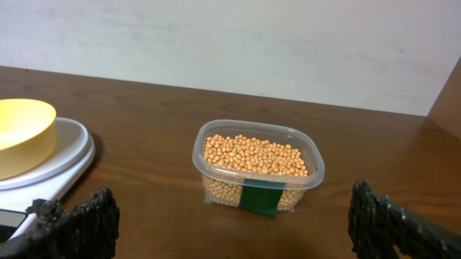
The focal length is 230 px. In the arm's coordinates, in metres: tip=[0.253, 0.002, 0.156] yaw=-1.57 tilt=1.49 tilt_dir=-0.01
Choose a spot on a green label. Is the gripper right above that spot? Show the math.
Green label: pixel (260, 198)
Going straight down, the gripper lands: below the image
Error right in the image ≈ 0.049 m
Error up in the image ≈ 0.134 m
Image right, in the arm's axes = (cos(yaw), sin(yaw)) = (cos(-1.57), sin(-1.57)) = (0.001, -1.000)
Image up, in the arm's axes = (-sin(yaw), cos(yaw)) = (1.000, 0.001)
Move = error right * image right + error up * image up = 0.049 * (0.001, -1.000) + 0.134 * (1.000, 0.001) = (0.134, -0.049) m
Target = tip + move = (0.253, 0.002) + (0.134, -0.049) = (0.387, -0.047) m
Length of the move = sqrt(0.134^2 + (-0.049)^2) = 0.143 m
Lined up (within 0.02 m)? 0.143 >= 0.02, so no
